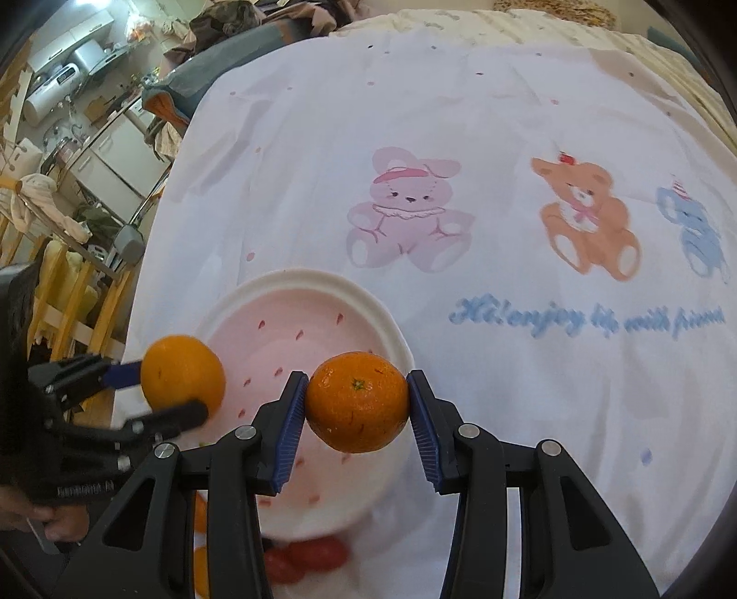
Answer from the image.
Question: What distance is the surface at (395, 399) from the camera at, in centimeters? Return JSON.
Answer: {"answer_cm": 10.3}

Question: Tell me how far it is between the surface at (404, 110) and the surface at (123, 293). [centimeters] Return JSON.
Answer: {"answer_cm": 141.4}

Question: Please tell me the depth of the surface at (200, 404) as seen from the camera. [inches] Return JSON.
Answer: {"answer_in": 5.7}

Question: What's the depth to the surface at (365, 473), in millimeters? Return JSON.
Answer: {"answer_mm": 152}

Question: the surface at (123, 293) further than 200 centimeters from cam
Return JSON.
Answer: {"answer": false}

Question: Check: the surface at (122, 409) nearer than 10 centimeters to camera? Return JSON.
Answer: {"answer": false}

